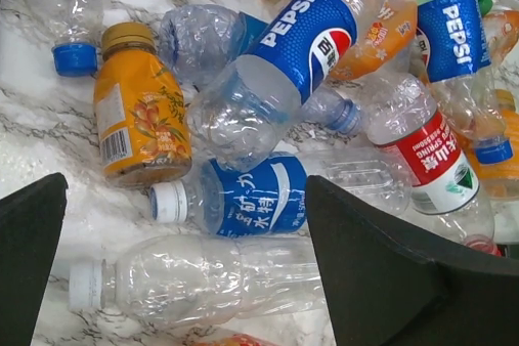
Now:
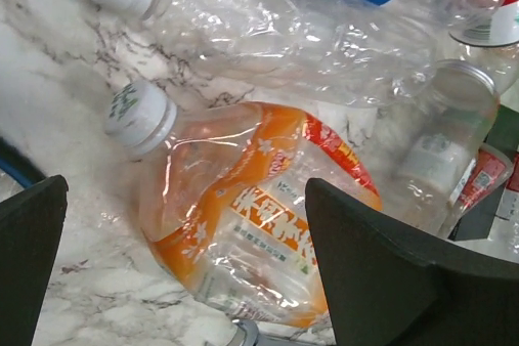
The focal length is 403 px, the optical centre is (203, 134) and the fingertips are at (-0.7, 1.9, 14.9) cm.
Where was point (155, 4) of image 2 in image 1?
[105, 298]
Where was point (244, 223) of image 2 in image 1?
out of view
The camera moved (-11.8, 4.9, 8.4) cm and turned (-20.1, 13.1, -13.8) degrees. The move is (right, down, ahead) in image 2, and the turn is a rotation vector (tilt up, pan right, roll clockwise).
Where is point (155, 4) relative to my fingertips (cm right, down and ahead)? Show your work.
In image 1: (105, 298)
Lens distortion: small
With the camera's turn undone = (105, 298) rotated by (20.1, -13.1, 13.8) degrees = (-11, 117)
Shift in x = -11 - 155 = -166 px
Pixels from centre = -11 - 203 = -214 px
Depth = (focal length * move right - pixels from centre * move ahead) / shift = (403 * (-11.8) - (-214) * 8.4) / (-166) = (-4755.4 - (-1797.6)) / (-166) = -2957.8 / (-166) = 17.8 cm
Right of the camera = (x - centre x) * depth / focal length = (155 - 203) * 17.8 / 403 = -2.1 cm
Down from the camera = (y - centre y) * depth / focal length = (4 - 134) * 17.8 / 403 = -5.7 cm
From the fingertips = (right, down, depth) - fingertips = (-2.1, -5.7, 17.8) - (-0.7, 1.9, 14.9) = (-1.4, -7.6, 2.9) cm
Between the fingers? no
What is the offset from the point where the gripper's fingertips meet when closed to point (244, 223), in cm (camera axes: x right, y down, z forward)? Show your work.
In image 1: out of view, so can't triangulate
Estimated depth: about 22.6 cm
Right of the camera = (x - centre x) * depth / focal length = (244 - 203) * 22.6 / 403 = 2.3 cm
Down from the camera = (y - centre y) * depth / focal length = (223 - 134) * 22.6 / 403 = 5.0 cm
From the fingertips = (right, down, depth) - fingertips = (2.3, 5.0, 22.6) - (-0.7, 1.9, 14.9) = (3.0, 3.1, 7.7) cm
Between the fingers? no
